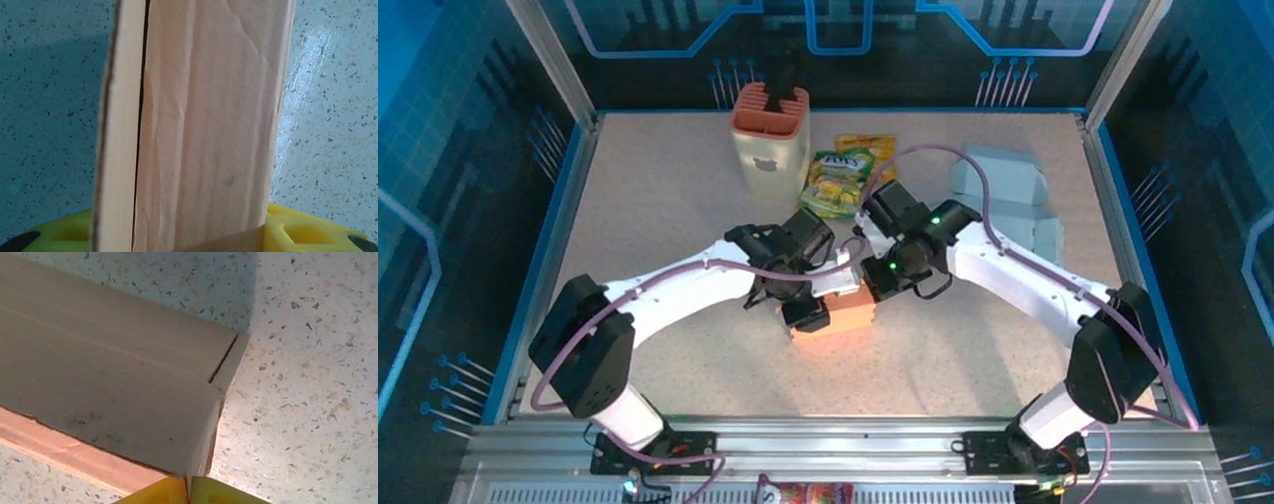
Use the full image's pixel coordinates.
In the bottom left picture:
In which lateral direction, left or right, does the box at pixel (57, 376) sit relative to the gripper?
left
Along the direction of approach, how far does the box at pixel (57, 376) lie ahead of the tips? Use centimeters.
around 2.1 centimeters
